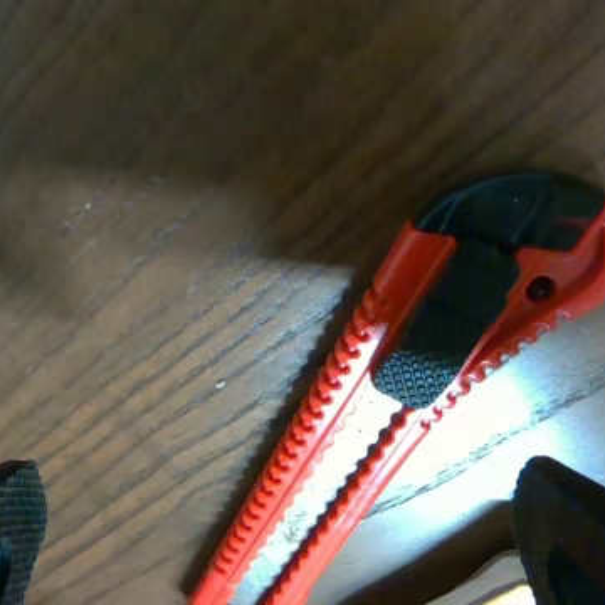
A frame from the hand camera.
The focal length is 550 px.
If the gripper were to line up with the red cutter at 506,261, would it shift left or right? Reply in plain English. To line up with the red cutter at 506,261, the gripper must shift right.
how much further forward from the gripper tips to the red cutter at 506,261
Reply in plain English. The axial distance from the jaws to the red cutter at 506,261 is 19 millimeters.
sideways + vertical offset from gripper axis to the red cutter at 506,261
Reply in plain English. The in-plane displacement from the gripper axis to the red cutter at 506,261 amounts to 41 millimeters to the right and 37 millimeters up.
